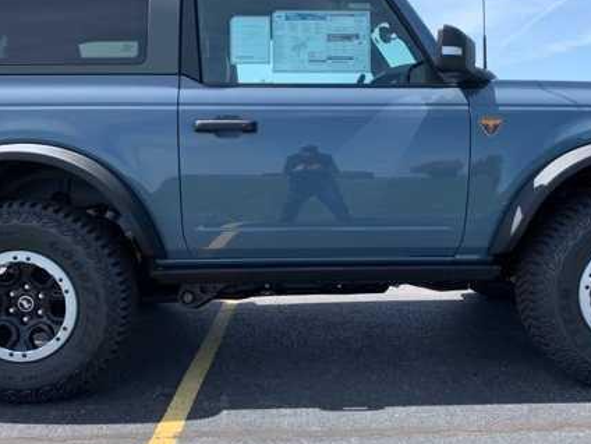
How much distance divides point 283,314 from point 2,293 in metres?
2.06

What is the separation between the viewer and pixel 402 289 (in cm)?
544

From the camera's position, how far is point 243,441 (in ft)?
9.11

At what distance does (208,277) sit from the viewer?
323 cm

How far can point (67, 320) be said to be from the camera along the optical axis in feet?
10.2

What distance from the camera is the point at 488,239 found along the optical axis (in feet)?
10.7

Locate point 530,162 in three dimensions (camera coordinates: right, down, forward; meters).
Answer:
(1.18, -0.30, 3.16)

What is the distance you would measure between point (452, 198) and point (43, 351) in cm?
213

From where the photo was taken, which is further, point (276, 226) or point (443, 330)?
point (443, 330)

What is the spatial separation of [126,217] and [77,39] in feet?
3.09

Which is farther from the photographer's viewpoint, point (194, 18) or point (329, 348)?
point (329, 348)

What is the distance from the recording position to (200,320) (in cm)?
460

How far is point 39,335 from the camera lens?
3.18 meters

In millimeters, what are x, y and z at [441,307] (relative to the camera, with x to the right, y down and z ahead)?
(1097, 645, 4787)

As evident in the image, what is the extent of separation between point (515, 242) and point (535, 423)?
33.9 inches

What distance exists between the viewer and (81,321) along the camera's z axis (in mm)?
3118

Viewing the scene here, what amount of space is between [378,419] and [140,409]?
116 cm

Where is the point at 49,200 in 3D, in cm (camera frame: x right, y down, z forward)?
(-129, -11, 338)

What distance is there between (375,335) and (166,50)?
220 centimetres

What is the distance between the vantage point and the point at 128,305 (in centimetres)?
317

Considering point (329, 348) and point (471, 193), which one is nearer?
point (471, 193)
